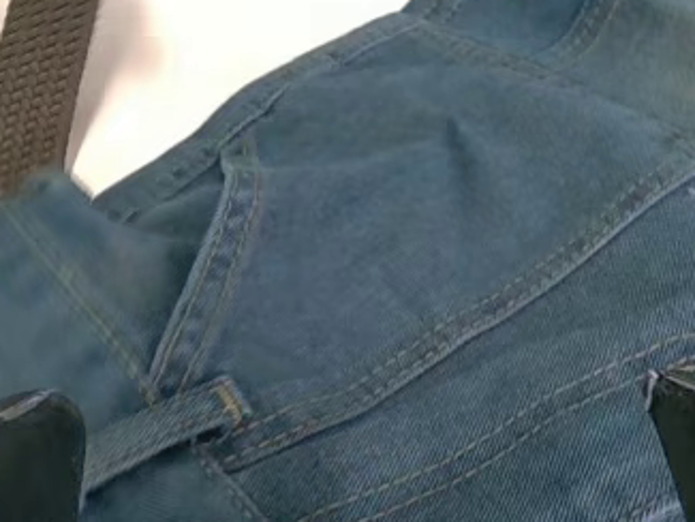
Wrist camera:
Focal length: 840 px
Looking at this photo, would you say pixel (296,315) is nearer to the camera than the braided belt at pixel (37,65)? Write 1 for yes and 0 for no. 1
